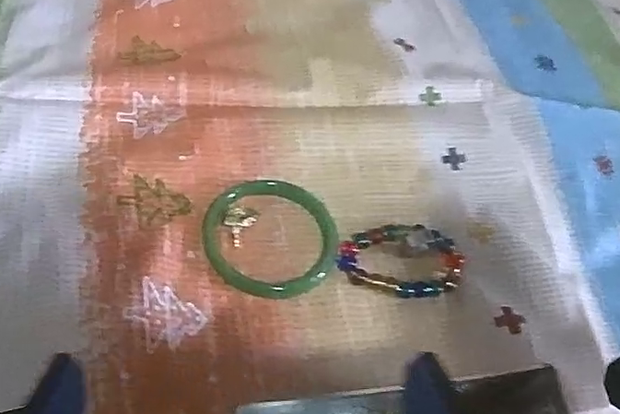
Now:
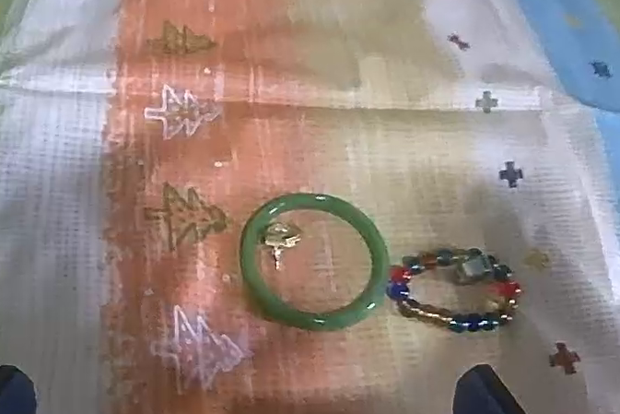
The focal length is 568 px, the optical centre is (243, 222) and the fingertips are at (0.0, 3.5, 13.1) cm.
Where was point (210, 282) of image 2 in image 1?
[176, 257]
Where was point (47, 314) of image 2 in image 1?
[31, 289]
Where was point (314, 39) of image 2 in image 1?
[269, 47]
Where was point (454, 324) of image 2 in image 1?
[401, 290]
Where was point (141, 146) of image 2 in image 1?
[114, 144]
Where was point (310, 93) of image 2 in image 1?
[264, 94]
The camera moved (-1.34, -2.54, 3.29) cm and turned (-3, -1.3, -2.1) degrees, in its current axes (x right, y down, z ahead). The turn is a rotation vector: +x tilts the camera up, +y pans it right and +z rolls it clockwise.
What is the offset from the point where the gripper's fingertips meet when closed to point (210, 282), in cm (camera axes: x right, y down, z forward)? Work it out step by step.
Match in image 1: (176, 257)
Lens distortion: small
Without the rotation = (176, 257) rotated by (3, 1.3, 2.1) degrees = (188, 225)
Parallax in y = 225 - 282 = -57 px
Pixels from centre = 225 - 222 = 3 px
Depth = (focal length * move down - pixels from centre * move ahead) / parallax = (568 * (-2.54) - 3 * 3.29) / (-57) = (-1442.72 - 9.87) / (-57) = -1452.59 / (-57) = 25.5 cm
Right of the camera = (x - centre x) * depth / focal length = (210 - 243) * 25.5 / 568 = -1.5 cm
Down from the camera = (y - centre y) * depth / focal length = (282 - 222) * 25.5 / 568 = 2.7 cm
Offset = (right, down, depth) - fingertips = (-1.5, 2.7, 25.5) - (0.0, 3.5, 13.1) = (-1.5, -0.8, 12.4) cm
If I closed now, would that point be between the fingertips? no
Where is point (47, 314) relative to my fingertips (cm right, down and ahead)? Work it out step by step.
Match in image 1: (31, 289)
Lens distortion: small
Without the rotation = (31, 289) rotated by (3, 1.3, 2.1) degrees = (45, 251)
Parallax in y = 251 - 314 = -63 px
Pixels from centre = 251 - 222 = 29 px
Depth = (focal length * move down - pixels from centre * move ahead) / parallax = (568 * (-2.54) - 29 * 3.29) / (-63) = (-1442.72 - 95.41) / (-63) = -1538.13 / (-63) = 24.4 cm
Right of the camera: about -8.9 cm
Down from the camera: about 4.2 cm
Offset = (right, down, depth) - fingertips = (-8.9, 4.2, 24.4) - (0.0, 3.5, 13.1) = (-8.9, 0.7, 11.3) cm
If I closed now, would that point be between the fingertips? no
